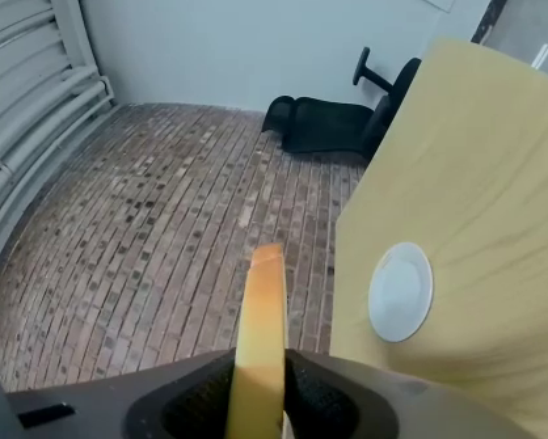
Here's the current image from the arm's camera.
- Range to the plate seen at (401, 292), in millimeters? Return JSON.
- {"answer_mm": 257}
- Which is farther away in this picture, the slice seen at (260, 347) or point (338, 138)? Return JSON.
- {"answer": "point (338, 138)"}
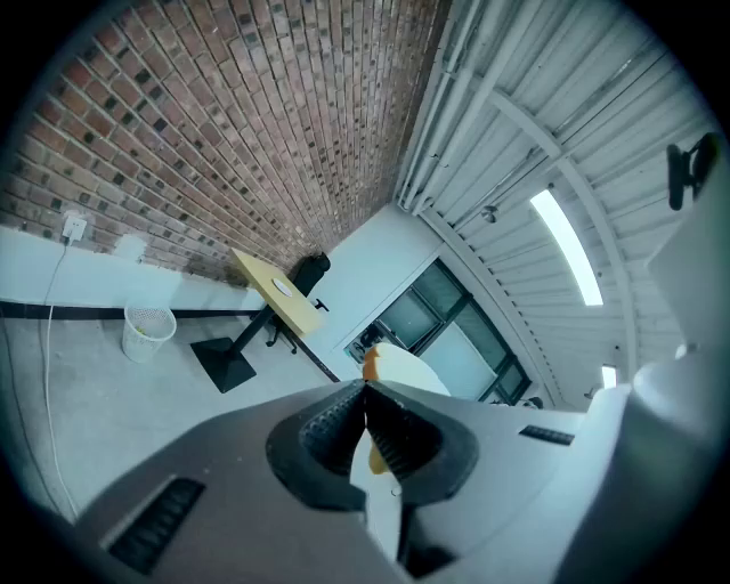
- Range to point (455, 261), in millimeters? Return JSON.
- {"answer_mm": 2602}
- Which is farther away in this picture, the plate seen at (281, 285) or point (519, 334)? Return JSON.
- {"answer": "point (519, 334)"}
